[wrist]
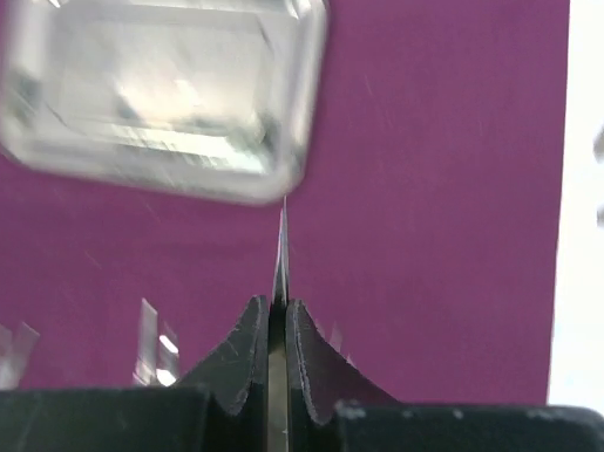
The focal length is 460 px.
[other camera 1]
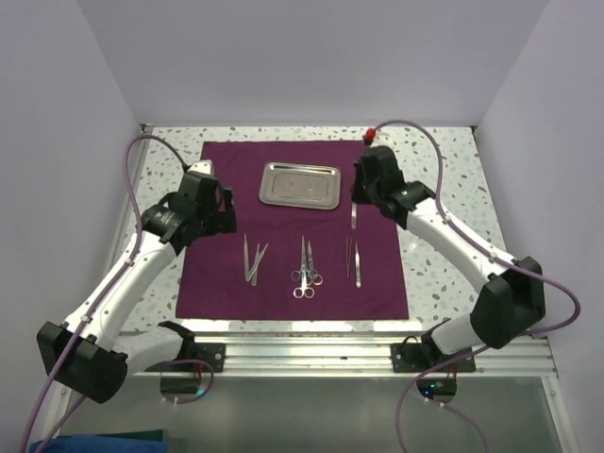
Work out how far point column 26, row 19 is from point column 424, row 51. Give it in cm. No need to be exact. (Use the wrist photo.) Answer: I'd say 32 centimetres.
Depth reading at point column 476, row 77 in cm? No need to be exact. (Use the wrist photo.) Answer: Close to 32 centimetres.
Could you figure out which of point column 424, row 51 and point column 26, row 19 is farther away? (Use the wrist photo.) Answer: The farther one is point column 26, row 19.
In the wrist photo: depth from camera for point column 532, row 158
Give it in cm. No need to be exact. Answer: 31 centimetres, roughly.
